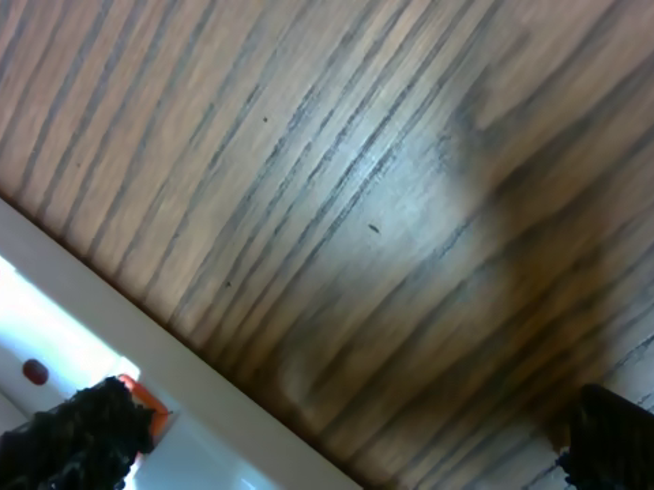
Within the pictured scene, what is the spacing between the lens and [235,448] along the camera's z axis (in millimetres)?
102

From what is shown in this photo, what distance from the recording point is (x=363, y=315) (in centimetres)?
10.6

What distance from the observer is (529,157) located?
89mm

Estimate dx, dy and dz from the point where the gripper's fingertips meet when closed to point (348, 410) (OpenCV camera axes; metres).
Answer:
(-0.002, 0.007, 0.016)

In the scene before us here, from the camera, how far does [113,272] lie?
126mm

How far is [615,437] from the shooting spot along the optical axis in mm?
76

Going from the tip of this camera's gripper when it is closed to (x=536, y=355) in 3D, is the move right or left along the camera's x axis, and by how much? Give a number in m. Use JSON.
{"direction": "right", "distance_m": 0.039}

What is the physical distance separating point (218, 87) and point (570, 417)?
0.111 meters

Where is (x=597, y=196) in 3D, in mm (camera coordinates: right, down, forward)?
(55, -10, 86)

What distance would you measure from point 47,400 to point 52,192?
56 millimetres

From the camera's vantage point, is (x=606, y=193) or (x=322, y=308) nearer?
(x=606, y=193)

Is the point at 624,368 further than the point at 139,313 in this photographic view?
No

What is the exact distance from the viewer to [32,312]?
0.109 m

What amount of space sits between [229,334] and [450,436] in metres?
0.061

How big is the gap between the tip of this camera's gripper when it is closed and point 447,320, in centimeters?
2.7

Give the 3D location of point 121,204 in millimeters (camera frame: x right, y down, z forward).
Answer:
(-54, -11, 121)

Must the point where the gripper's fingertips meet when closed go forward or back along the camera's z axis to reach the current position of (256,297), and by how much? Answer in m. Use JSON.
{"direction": "forward", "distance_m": 0.019}

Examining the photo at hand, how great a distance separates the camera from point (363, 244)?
0.103 meters

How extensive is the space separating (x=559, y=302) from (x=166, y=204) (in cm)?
9.7

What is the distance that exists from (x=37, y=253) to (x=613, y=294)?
13.9 centimetres

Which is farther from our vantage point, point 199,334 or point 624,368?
point 199,334

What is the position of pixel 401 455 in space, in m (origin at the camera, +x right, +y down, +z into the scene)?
(0.019, 0.052, 0.109)

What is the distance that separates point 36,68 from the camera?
0.122 metres

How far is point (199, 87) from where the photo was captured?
0.358ft

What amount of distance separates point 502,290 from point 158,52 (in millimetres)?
99
